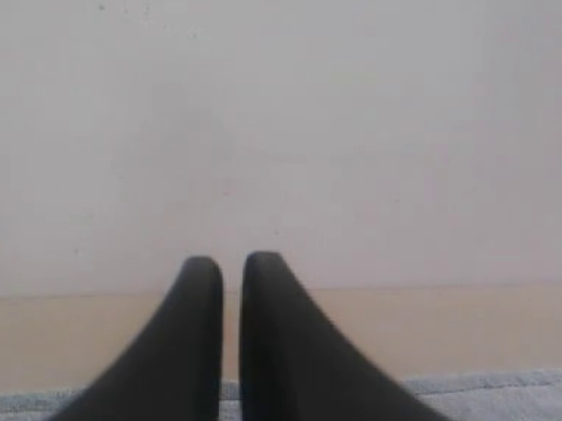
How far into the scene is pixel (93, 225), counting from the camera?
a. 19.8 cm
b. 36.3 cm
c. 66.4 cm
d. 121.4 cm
c
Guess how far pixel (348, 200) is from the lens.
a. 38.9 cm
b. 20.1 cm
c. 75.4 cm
c
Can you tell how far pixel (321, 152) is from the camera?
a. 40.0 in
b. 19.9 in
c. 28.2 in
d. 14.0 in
c
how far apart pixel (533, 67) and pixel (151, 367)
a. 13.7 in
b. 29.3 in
b
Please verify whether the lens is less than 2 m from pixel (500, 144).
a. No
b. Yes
b
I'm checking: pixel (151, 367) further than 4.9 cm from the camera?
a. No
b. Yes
b
